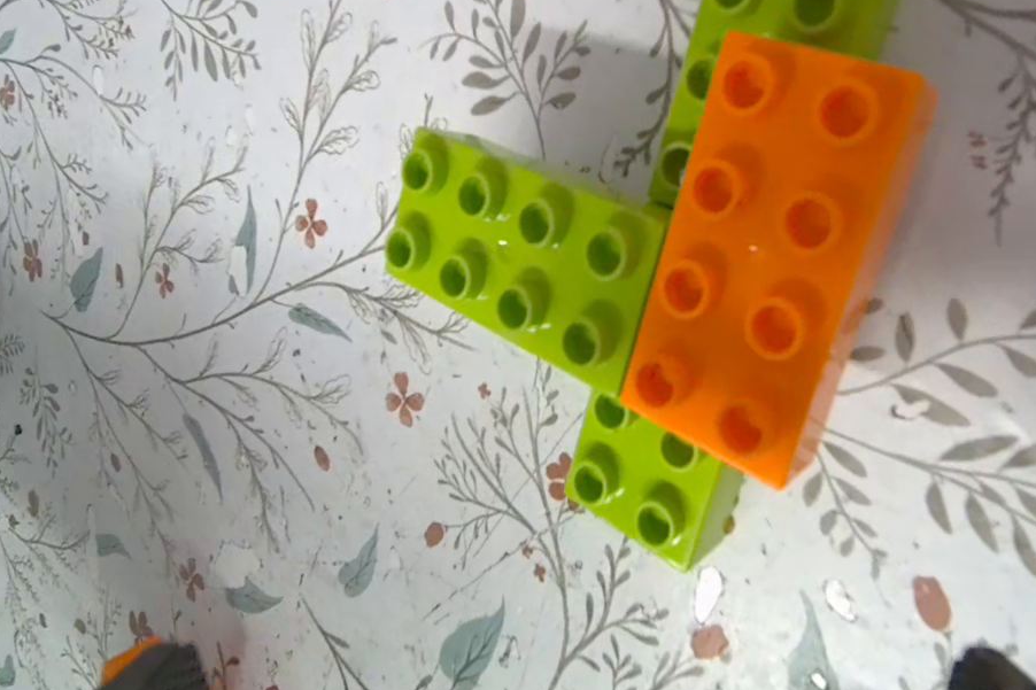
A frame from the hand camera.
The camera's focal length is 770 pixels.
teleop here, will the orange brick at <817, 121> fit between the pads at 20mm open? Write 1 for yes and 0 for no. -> 0
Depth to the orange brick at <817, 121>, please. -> 0.116m.
